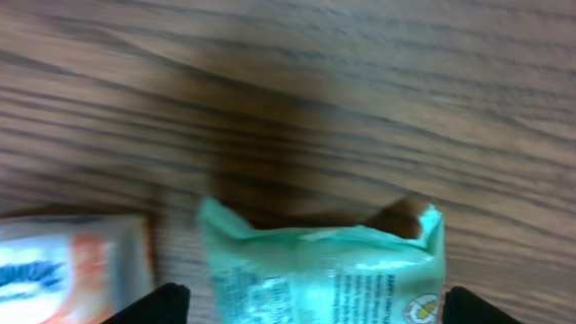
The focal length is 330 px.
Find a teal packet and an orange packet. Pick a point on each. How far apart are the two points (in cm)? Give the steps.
Teal packet: pixel (331, 295), depth: about 10.0 cm
Orange packet: pixel (57, 284), depth: about 9.1 cm
Offset across the image: about 7.7 cm
Depth offset = 10.0 - 9.1 = 0.9 cm
Distance = sqrt(offset across the image^2 + depth offset^2) = sqrt(7.7^2 + 0.9^2) = 7.8 cm
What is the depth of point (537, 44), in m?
0.114
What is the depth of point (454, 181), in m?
0.123
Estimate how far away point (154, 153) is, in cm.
11.2
